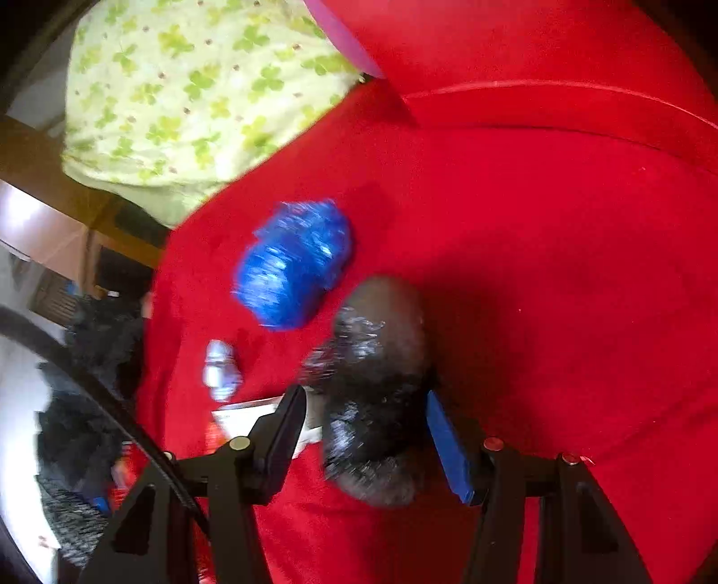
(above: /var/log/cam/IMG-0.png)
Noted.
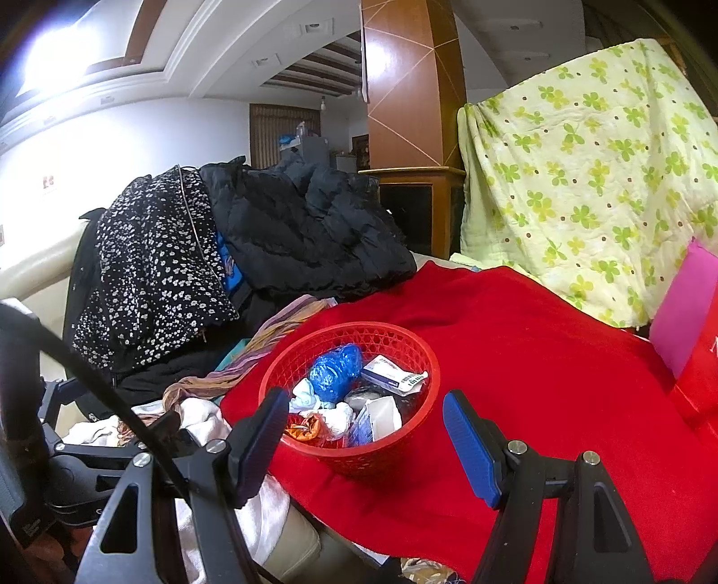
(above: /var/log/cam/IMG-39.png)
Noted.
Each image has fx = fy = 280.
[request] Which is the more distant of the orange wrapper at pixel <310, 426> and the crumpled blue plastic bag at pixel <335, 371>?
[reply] the crumpled blue plastic bag
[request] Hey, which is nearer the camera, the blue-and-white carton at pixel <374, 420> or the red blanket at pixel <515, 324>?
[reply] the blue-and-white carton
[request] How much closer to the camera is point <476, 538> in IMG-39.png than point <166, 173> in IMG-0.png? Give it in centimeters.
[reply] 34.4 cm
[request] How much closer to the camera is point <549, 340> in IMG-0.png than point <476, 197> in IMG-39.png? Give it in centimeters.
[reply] 96.1 cm
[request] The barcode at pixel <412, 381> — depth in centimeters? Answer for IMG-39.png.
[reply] 33.5 cm
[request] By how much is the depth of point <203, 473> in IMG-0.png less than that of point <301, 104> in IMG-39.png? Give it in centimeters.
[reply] 390.4 cm
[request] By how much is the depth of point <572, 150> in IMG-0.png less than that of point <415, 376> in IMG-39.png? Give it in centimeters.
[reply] 22.6 cm
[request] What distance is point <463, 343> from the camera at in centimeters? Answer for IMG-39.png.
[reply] 61.9 cm
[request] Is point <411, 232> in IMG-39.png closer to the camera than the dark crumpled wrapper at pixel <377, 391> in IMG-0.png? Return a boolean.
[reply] false
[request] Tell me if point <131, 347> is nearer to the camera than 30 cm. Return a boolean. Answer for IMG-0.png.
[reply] false
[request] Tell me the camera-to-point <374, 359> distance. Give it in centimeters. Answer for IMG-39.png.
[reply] 44.2 cm
